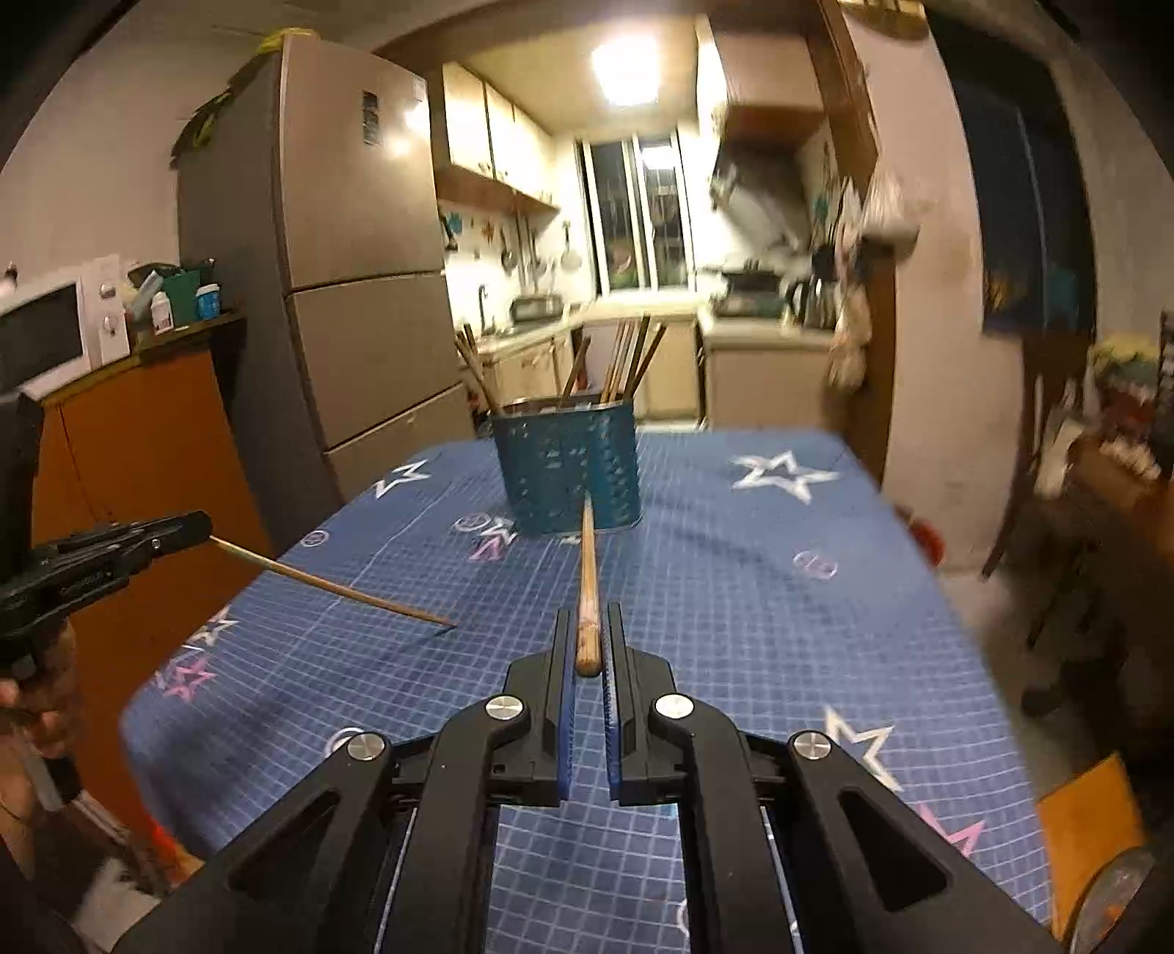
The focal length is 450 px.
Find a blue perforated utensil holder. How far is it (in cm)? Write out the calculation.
Pixel: (577, 448)
Edges: (502, 470), (636, 457)
Size in the image = √((636 − 502)² + (470 − 457)²) = 135 px
True size ≈ 14.4 cm
Depth = focal length × true size ÷ size in the image = 450 × 14.4 ÷ 135 = 48.0 cm
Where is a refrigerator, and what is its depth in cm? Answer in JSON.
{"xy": [307, 197], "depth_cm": 65.5}
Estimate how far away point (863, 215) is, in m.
0.90
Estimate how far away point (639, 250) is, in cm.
309.8
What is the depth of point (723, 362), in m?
1.48
